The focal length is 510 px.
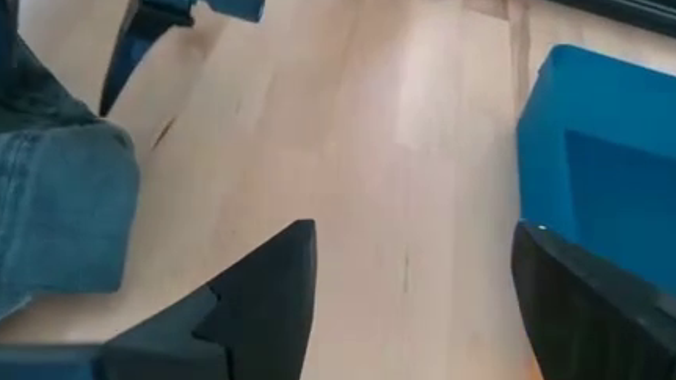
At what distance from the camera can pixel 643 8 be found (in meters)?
0.49

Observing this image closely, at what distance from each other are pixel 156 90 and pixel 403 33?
20.5 centimetres

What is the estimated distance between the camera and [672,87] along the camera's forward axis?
0.34m

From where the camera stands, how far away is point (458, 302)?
28.9 centimetres

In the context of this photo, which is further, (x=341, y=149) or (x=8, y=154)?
(x=341, y=149)

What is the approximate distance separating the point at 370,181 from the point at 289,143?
0.06 m

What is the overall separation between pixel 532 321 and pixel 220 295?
0.06 meters

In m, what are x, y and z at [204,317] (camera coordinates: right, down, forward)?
(-0.017, 0.016, 0.067)

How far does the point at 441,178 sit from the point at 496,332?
0.349 ft

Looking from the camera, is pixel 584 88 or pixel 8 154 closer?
pixel 8 154

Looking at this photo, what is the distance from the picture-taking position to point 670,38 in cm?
49.5

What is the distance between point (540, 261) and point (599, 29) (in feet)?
1.58

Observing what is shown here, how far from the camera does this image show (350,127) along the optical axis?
0.35 m

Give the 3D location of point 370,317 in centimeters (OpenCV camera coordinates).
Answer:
(1.8, 6.8, 27.4)

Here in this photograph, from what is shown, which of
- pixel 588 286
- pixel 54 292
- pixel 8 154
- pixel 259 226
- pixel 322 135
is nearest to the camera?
pixel 588 286

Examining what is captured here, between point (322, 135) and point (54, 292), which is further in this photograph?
point (322, 135)

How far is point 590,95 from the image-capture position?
361 mm

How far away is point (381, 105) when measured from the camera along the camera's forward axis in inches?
14.50

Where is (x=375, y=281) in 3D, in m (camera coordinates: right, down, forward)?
(0.022, 0.051, 0.287)

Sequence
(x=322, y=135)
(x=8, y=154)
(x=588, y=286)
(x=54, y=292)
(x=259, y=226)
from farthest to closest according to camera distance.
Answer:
(x=322, y=135), (x=259, y=226), (x=54, y=292), (x=8, y=154), (x=588, y=286)

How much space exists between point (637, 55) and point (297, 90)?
338 millimetres

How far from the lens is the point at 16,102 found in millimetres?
282

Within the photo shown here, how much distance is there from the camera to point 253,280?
7.8 cm
